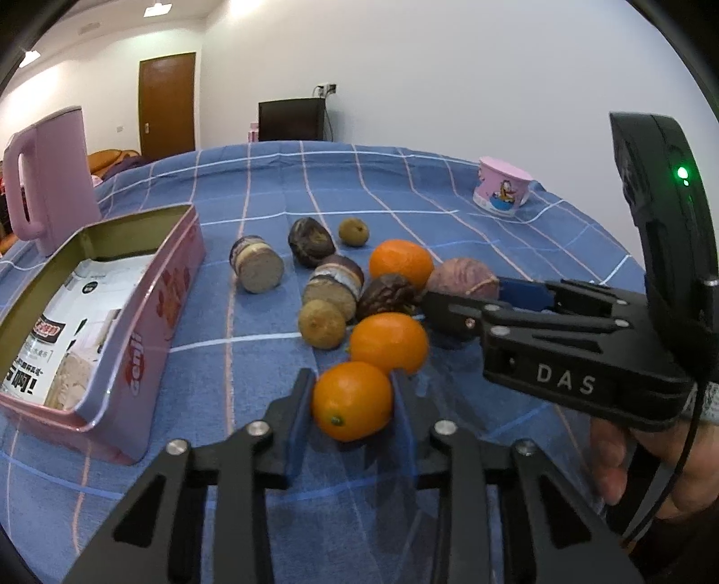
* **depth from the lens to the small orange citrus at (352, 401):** 9.4cm
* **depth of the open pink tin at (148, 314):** 11.8cm
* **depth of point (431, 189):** 43.5cm
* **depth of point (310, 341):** 14.6cm
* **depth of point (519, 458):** 5.8cm
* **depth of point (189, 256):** 18.2cm
